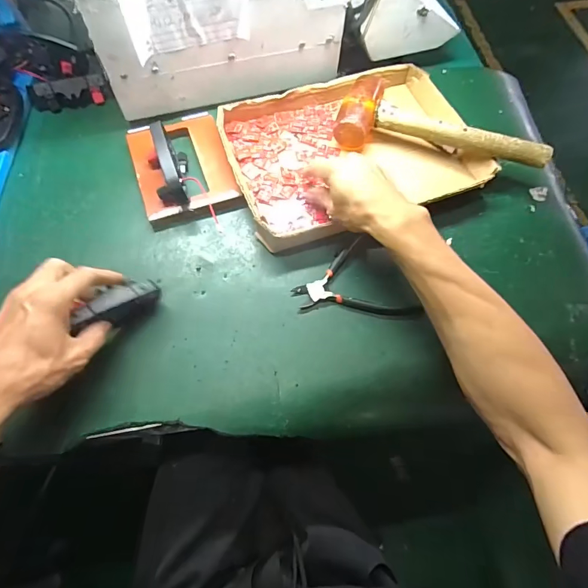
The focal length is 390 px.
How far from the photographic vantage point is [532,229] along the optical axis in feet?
1.66

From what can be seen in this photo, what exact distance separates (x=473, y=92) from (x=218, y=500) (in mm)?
689

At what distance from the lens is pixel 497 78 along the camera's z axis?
2.061ft

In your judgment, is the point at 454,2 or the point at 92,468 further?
the point at 454,2

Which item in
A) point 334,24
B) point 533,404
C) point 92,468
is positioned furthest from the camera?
point 92,468

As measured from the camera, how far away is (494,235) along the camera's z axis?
0.50m

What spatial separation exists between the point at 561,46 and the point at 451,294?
183.5cm

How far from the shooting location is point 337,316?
451 mm

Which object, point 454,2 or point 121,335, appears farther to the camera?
point 454,2

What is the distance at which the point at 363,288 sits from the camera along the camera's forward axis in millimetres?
461

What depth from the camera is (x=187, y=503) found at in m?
0.46

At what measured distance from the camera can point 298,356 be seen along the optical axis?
43.2 cm

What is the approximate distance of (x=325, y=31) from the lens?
1.696 feet

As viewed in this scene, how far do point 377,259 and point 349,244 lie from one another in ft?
0.13

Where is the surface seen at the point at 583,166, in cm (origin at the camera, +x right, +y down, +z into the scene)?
(121.2, -53.4, 160.0)

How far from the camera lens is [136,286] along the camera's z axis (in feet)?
1.36

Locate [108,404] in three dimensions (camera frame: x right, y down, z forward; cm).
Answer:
(-19.4, 11.6, 41.1)

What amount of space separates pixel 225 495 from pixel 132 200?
0.39m

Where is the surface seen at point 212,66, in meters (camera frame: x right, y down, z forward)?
(-0.109, -0.302, 0.512)

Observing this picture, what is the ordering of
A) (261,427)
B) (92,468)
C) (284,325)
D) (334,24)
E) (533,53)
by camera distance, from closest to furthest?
(261,427) < (284,325) < (334,24) < (92,468) < (533,53)

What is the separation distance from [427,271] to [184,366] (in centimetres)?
27.4

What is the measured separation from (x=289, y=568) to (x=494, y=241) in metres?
0.46
